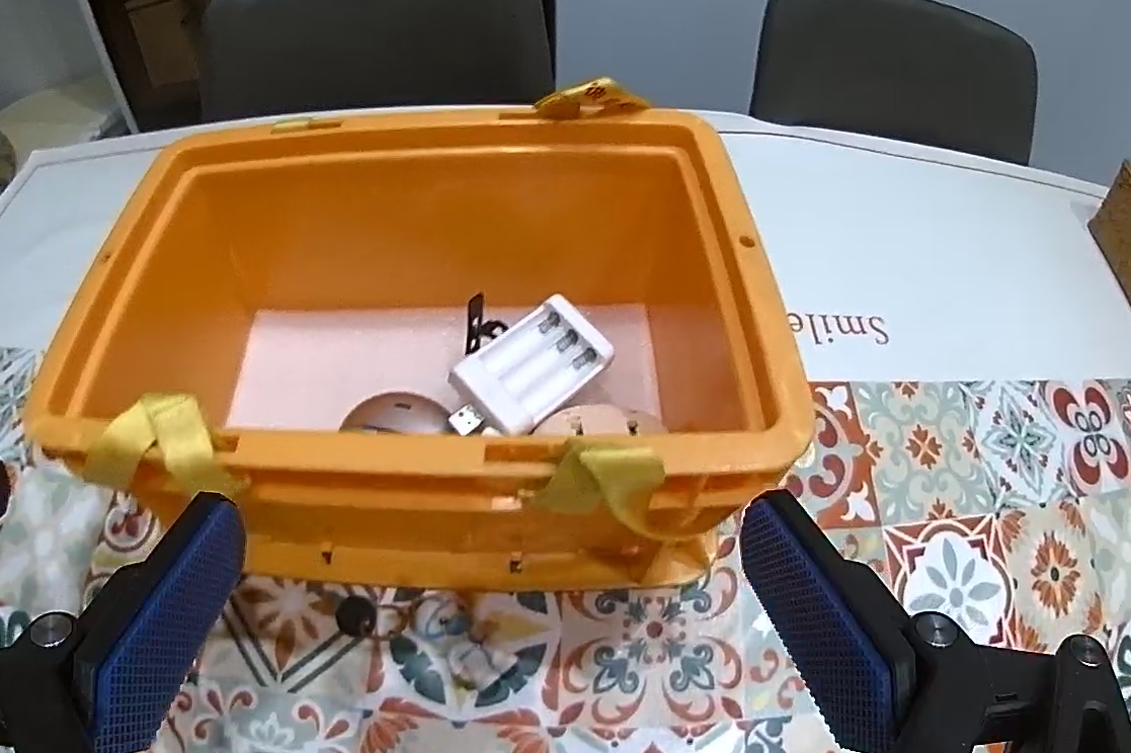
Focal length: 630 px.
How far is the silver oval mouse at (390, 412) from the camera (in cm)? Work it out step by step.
Actual size ≈ 5.2 cm
Edges: (349, 412), (448, 412)
Apparent size = 448 - 349 = 99 px
Distance from the camera = focal length × actual size / apparent size = 630 × 5.2 / 99 = 33.1 cm
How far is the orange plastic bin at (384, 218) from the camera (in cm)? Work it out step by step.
Actual size ≈ 23.4 cm
Edges: (413, 113), (421, 586)
Apparent size = √((421 - 413)² + (586 - 113)²) = 473 px
Distance from the camera = focal length × actual size / apparent size = 630 × 23.4 / 473 = 31.2 cm
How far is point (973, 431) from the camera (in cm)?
32.5
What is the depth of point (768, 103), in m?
0.536
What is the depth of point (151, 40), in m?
1.035
